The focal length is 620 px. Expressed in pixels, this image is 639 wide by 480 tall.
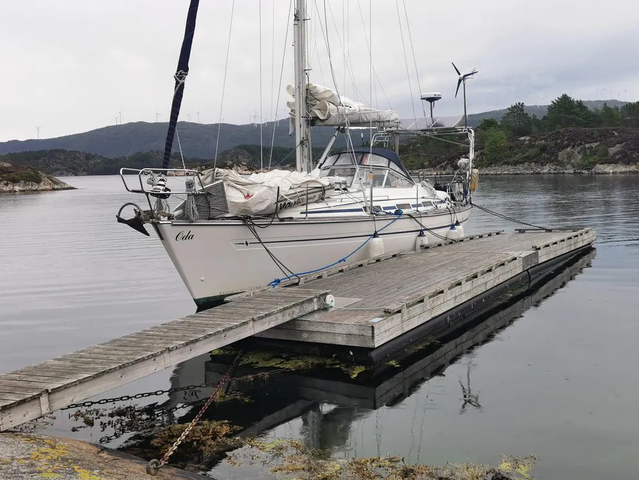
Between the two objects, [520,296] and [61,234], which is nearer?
[520,296]

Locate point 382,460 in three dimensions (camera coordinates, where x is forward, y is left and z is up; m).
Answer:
(6.57, -0.67, -2.33)

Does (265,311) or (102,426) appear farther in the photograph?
(265,311)

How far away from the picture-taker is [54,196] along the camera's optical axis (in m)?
74.7

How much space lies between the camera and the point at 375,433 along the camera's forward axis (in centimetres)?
747

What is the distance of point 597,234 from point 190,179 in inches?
735

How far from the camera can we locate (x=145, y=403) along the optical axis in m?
8.83

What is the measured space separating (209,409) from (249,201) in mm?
5876

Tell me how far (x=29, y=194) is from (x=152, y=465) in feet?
266

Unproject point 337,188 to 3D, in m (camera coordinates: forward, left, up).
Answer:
(16.34, -0.48, 1.35)

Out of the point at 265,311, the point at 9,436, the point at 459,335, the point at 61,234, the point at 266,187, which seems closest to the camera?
the point at 9,436

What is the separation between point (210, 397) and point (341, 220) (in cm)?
712

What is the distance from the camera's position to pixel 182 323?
9072mm

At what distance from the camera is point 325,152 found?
62.9 feet

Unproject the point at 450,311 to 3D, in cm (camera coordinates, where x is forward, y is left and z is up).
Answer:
(1199, -255, -139)

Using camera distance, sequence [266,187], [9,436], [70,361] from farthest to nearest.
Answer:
[266,187] > [70,361] > [9,436]

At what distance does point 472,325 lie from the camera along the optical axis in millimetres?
12369

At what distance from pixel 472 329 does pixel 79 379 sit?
7.76 metres

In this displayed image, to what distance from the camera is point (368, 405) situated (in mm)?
8416

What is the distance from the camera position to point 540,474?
618 cm

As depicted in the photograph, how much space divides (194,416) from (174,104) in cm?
653

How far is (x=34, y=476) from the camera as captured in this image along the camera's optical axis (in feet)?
15.8
